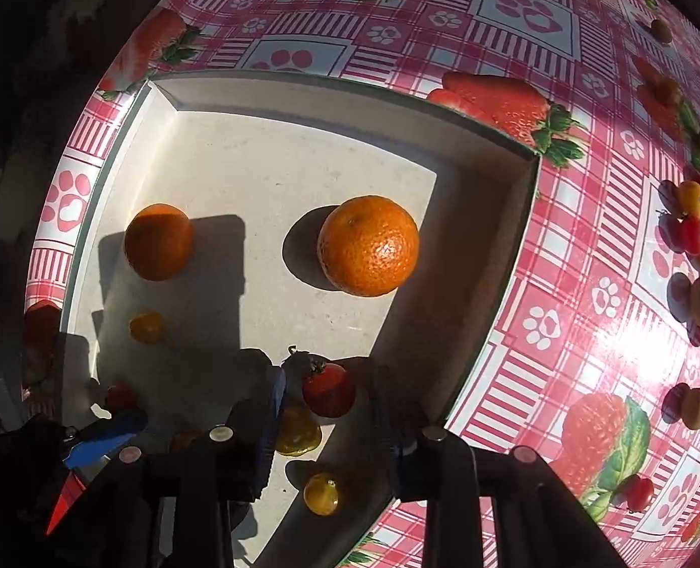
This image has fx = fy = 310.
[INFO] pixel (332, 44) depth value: 146 mm
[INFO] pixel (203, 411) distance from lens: 146 mm
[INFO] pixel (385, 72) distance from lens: 139 mm
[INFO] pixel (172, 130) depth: 163 mm
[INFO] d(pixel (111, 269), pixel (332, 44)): 205 mm
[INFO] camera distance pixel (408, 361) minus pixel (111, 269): -38 mm
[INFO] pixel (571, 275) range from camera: 116 mm
